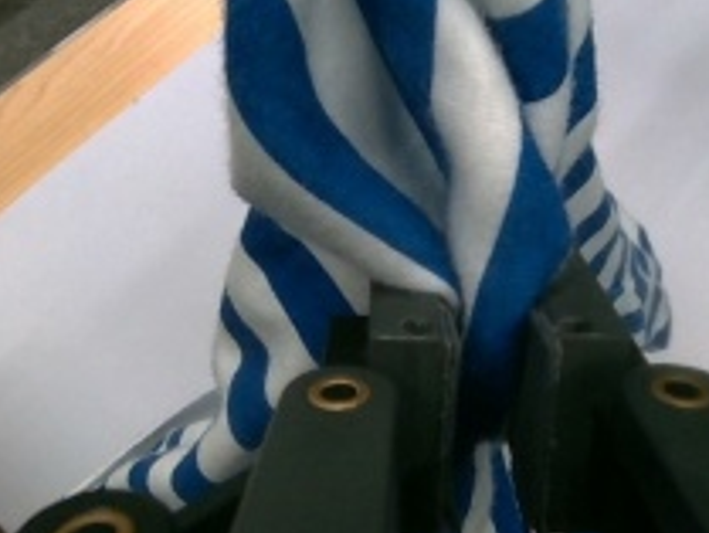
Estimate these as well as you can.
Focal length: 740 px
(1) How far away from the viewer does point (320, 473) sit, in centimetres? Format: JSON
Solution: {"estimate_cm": 6.3}
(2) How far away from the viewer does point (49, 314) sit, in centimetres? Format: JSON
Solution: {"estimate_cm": 41.2}
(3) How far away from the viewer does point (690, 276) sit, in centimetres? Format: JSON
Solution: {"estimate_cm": 40.1}
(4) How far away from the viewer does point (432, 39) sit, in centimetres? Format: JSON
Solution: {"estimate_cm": 8.0}
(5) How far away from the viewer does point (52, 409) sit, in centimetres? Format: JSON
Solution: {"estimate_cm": 38.7}
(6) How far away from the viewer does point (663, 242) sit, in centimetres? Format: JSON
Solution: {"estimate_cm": 41.1}
